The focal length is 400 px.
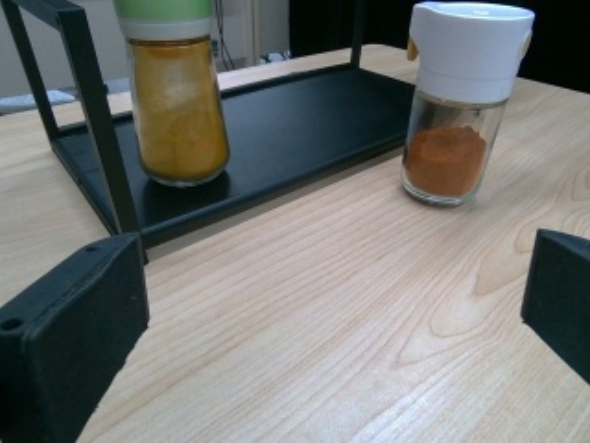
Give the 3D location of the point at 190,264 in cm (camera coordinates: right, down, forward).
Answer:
(-7.0, 2.9, 26.9)

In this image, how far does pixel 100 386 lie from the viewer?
7.5cm

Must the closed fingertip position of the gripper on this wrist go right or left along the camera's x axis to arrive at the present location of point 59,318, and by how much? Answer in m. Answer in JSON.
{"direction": "left", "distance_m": 0.046}

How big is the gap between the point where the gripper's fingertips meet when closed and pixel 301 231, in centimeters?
18.7

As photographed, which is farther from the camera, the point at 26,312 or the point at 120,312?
the point at 120,312

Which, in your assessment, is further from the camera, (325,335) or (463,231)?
(463,231)

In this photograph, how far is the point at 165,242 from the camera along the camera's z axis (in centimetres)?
28.7

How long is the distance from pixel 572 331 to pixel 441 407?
12.5 centimetres

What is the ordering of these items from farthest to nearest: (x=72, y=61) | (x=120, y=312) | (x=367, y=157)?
1. (x=367, y=157)
2. (x=72, y=61)
3. (x=120, y=312)

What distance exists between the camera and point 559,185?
357 millimetres

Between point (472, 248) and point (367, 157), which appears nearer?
point (472, 248)

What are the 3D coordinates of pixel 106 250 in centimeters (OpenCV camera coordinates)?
(-4.0, 0.6, 8.4)

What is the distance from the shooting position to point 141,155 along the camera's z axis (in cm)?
31.4

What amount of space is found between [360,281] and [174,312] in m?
0.116

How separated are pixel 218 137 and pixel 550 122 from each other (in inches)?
15.80

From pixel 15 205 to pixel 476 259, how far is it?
1.168 ft

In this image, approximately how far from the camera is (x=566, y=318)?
8.3 centimetres

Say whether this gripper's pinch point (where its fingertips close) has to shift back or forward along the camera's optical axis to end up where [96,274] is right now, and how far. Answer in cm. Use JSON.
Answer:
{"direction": "back", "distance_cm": 3.9}

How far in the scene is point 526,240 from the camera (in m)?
0.292

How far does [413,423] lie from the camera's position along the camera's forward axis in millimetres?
182

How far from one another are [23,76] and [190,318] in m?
1.603

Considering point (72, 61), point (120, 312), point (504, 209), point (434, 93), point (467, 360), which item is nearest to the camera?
point (120, 312)

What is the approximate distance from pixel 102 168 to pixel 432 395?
20.9cm

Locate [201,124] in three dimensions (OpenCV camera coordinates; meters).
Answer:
(-0.069, -0.072, 0.297)

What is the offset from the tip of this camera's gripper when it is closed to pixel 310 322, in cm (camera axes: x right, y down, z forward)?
(0.0, 5.0, 11.7)

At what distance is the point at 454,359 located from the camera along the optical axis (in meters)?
0.210

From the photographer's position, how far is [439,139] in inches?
11.52
